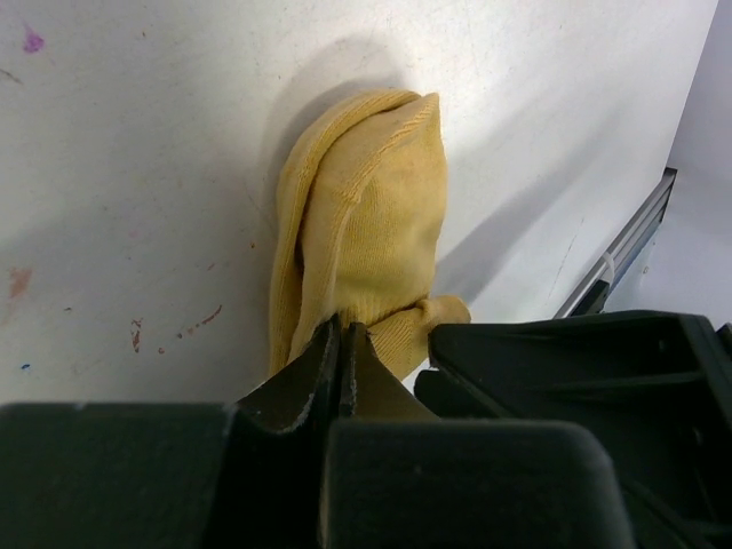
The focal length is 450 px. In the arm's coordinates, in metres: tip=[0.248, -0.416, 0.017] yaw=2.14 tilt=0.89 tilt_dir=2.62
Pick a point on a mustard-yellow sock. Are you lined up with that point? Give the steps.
Mustard-yellow sock: at (361, 189)
Going straight down, the gripper lands at: (330, 321)
Offset right in the image ≈ -0.007 m (measured parallel to the ground, though from here the point appears right of the landing spot)
Offset up in the image ≈ 0.053 m
Image right, in the arm's axes = (cos(yaw), sin(yaw)) = (cos(2.14), sin(2.14)) = (-0.539, 0.842)
Image up, in the arm's axes = (-sin(yaw), cos(yaw)) = (-0.842, -0.539)
Move = offset right × image right + offset up × image up = -0.007 × (-0.539, 0.842) + 0.053 × (-0.842, -0.539) = (-0.041, -0.034) m
Target = tip + move = (0.248, -0.416) + (-0.041, -0.034) = (0.207, -0.450) m
Length of the move = √((-0.041)² + (-0.034)²) = 0.053 m
Lined up (within 0.02 m)? 0.053 ≥ 0.02, so no
